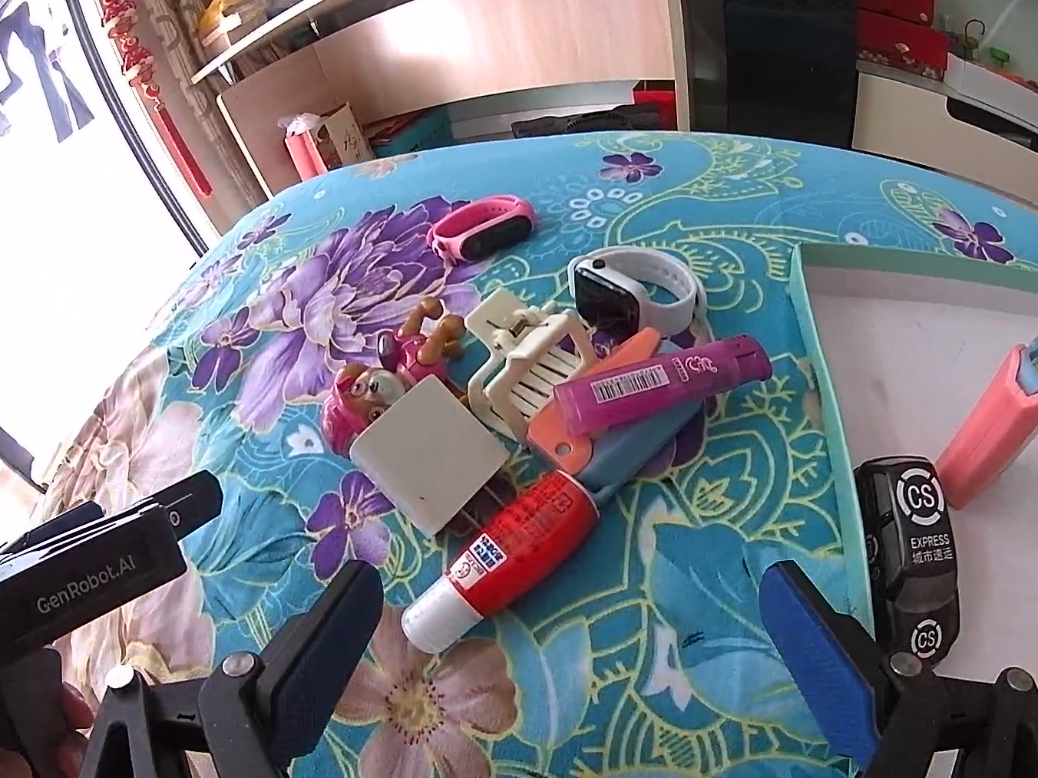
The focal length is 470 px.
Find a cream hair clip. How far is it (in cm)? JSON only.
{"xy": [527, 358], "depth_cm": 16.8}
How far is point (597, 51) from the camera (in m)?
0.99
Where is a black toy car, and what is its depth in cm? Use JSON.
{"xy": [909, 558], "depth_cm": 10.4}
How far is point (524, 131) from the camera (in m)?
1.08
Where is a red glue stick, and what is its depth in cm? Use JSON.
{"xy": [510, 549], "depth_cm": 14.2}
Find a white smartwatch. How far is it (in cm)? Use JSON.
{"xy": [635, 289], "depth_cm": 18.4}
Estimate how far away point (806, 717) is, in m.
0.11
